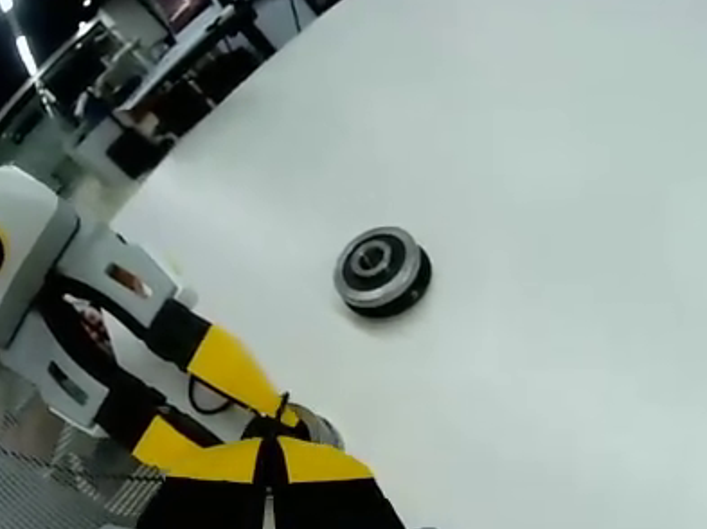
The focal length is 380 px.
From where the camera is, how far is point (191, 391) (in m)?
0.20

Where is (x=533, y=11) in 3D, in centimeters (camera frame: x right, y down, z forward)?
(19.0, -23.4, 28.0)

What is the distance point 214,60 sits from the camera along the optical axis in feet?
7.86

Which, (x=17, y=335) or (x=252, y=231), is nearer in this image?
(x=17, y=335)

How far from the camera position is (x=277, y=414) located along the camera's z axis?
0.13m

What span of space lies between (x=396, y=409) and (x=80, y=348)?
0.14 meters

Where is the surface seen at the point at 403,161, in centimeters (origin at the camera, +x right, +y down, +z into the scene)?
(3.4, -6.5, 23.8)

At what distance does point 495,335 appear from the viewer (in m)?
0.14

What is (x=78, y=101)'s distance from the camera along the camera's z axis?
8.605 ft

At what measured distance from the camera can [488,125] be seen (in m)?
0.22

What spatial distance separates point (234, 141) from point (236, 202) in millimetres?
134

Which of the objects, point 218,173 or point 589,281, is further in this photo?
point 218,173

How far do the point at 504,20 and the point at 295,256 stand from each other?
0.991 ft

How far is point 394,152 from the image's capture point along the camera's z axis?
0.810 ft

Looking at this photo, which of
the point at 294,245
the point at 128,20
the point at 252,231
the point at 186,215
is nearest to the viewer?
the point at 294,245

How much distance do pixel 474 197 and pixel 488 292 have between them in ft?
0.19

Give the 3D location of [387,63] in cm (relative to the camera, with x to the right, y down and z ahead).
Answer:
(4.2, -19.6, 34.0)

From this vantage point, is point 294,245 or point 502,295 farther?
point 294,245

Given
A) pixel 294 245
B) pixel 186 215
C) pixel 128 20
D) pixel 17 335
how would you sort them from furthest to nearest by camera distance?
pixel 128 20
pixel 186 215
pixel 294 245
pixel 17 335

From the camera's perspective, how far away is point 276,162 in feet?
1.05

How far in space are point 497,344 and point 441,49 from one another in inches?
11.24

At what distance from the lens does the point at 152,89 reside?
0.51 meters

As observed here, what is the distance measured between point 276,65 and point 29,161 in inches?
184.97
